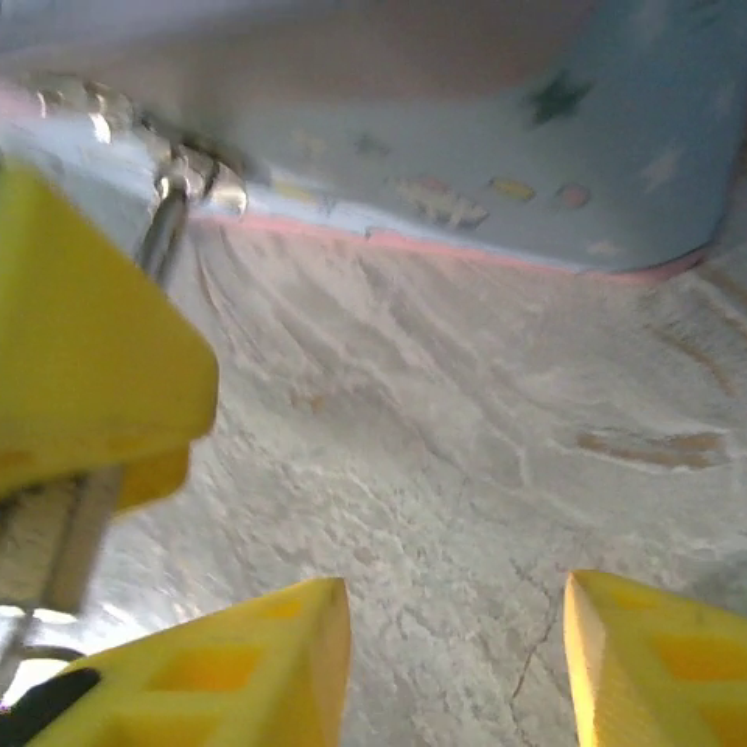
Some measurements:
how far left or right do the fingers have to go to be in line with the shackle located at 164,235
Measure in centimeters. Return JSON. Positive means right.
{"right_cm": -5.9}

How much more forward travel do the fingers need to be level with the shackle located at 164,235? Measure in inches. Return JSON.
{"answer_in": 2.0}

